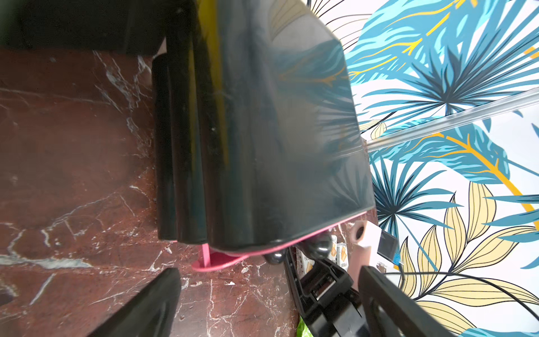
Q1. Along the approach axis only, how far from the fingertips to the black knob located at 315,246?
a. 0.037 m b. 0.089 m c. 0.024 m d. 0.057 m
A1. d.

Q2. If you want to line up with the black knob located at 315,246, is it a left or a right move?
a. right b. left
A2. a.

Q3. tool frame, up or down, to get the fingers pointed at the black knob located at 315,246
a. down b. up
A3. a.

